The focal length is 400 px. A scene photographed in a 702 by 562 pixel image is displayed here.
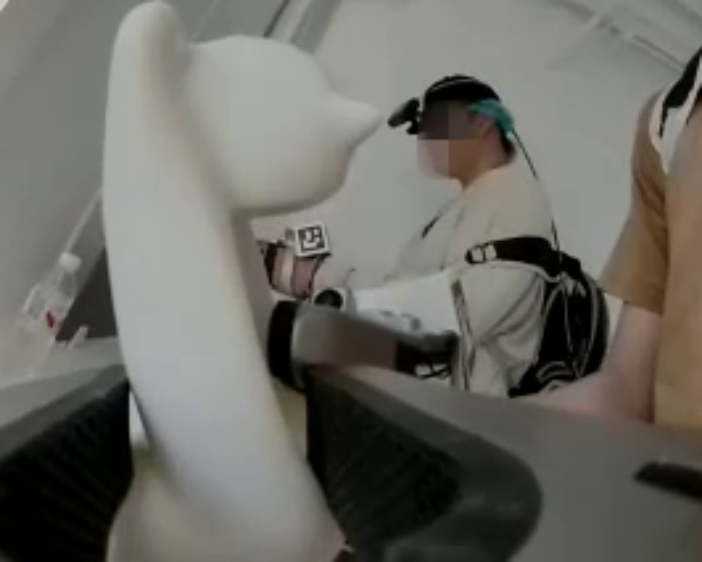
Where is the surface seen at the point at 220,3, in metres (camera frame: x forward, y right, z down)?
(0.937, -0.346, -0.814)

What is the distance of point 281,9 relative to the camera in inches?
61.36

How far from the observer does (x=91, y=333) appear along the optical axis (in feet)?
2.796

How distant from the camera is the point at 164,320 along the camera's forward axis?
0.082m

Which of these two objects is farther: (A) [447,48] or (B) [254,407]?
(A) [447,48]

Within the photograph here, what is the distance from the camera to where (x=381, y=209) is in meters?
1.915

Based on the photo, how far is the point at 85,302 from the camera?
0.750 metres

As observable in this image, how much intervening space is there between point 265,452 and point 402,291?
0.520 ft

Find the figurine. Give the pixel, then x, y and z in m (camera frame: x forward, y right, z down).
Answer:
(201, 302), at (0.084, -0.032, 0.006)

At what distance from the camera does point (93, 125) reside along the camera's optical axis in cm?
64.6

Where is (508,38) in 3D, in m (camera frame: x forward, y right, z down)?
(2.428, 1.163, -1.547)

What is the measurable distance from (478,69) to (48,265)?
8.439ft

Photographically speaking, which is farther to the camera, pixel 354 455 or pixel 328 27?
pixel 328 27

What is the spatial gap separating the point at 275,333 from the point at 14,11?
56.5 cm

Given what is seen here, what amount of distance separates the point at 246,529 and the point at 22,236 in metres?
0.781

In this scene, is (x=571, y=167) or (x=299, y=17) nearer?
(x=299, y=17)

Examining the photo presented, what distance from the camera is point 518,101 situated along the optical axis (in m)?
2.380

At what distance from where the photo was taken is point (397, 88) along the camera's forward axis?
2211 millimetres
